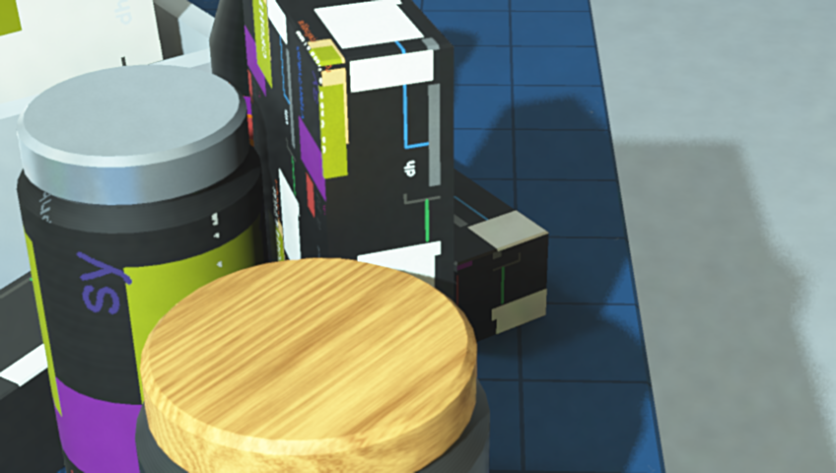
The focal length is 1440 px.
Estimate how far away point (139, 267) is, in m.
0.379
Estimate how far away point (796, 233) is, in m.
1.972
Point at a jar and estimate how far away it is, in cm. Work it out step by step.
Pixel: (128, 231)
Edges: (34, 286), (266, 245)
Size in the image = √((266 - 34)² + (286 - 245)²) = 236 px
True size ≈ 6.5 cm
Depth = focal length · true size / size in the image = 1440 · 6.5 / 236 = 39.7 cm
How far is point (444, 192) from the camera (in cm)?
35.3
